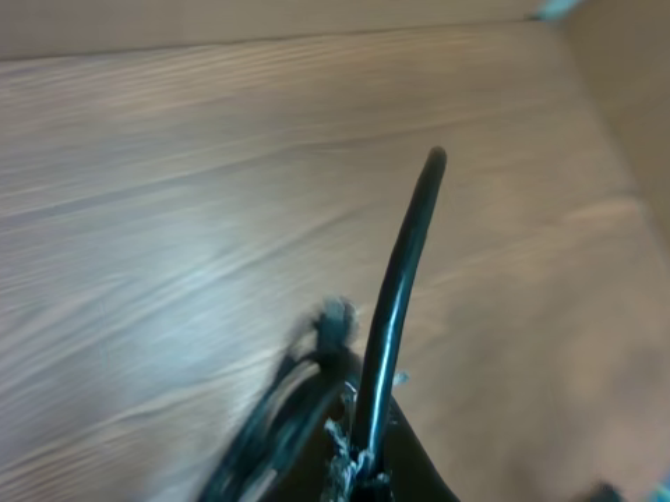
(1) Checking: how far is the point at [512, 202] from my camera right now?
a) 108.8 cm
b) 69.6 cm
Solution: b
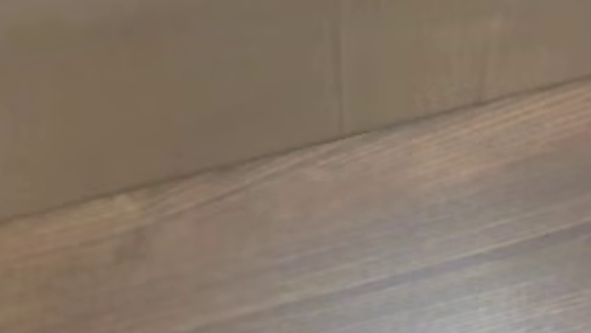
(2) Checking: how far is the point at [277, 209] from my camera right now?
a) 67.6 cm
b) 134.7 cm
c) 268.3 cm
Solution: a
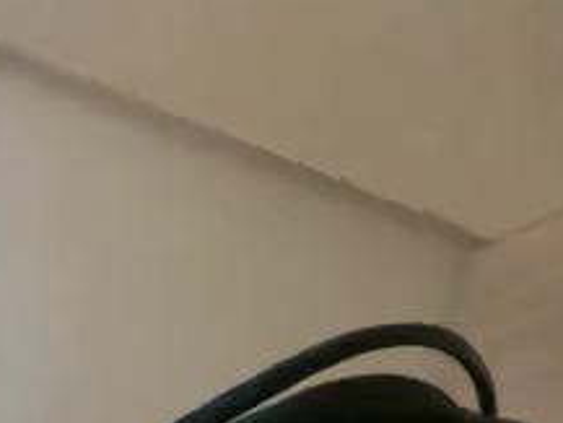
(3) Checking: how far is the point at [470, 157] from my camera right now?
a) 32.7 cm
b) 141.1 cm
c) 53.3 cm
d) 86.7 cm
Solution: d
